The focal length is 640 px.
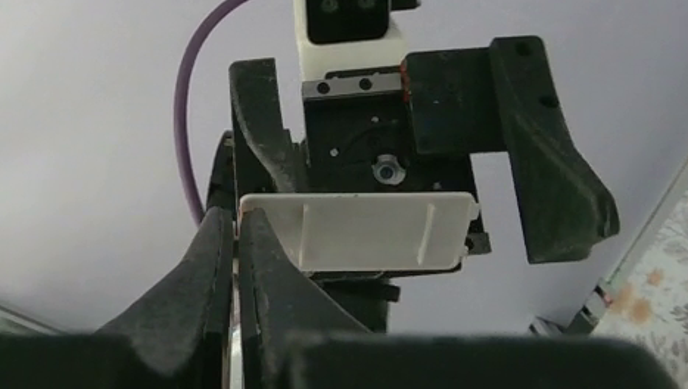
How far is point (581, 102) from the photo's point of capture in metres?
0.79

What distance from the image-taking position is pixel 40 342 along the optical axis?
0.03 meters

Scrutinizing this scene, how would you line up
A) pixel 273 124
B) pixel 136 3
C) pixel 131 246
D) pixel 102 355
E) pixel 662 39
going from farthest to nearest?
pixel 131 246, pixel 662 39, pixel 136 3, pixel 273 124, pixel 102 355

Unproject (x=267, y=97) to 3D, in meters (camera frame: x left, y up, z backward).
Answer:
(0.034, 0.042, -0.274)

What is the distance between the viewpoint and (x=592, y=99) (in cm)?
78.9

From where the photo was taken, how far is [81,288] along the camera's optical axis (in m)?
0.85

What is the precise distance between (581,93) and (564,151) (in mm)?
594

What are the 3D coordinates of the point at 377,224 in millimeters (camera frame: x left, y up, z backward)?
(-7, -7, -156)

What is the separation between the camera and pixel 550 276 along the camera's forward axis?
34.30 inches

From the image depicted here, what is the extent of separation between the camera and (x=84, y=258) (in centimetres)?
83.5

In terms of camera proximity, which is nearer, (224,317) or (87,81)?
(224,317)

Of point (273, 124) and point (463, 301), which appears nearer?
point (273, 124)

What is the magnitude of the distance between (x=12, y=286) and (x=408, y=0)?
759 millimetres

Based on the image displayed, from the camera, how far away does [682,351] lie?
65.0cm

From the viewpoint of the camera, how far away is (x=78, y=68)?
743 mm

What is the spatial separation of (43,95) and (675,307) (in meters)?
0.73

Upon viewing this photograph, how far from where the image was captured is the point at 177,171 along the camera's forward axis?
2.612ft

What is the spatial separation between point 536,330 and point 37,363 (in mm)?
902

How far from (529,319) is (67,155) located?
2.101ft

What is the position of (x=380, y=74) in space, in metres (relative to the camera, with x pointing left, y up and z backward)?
(-0.016, 0.057, -0.307)

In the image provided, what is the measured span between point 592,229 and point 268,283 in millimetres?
146

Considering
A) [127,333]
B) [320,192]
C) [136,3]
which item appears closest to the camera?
[127,333]

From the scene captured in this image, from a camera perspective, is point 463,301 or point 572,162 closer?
point 572,162
